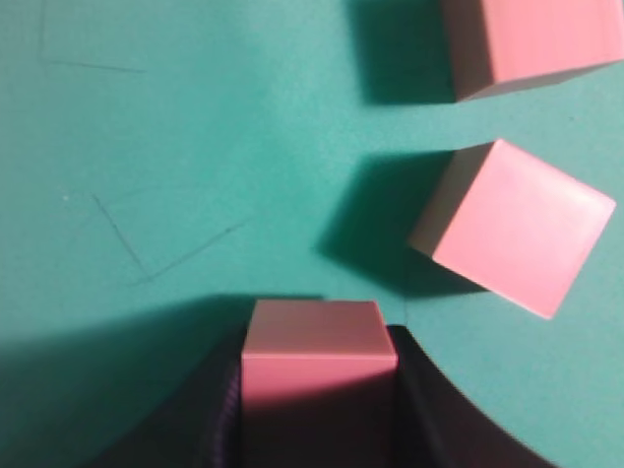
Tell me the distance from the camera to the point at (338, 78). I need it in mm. 135 mm
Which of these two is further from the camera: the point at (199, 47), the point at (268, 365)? the point at (199, 47)
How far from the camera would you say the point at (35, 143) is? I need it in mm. 136 mm
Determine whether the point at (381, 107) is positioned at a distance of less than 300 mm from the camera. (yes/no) yes
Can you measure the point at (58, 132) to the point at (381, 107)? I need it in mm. 88 mm
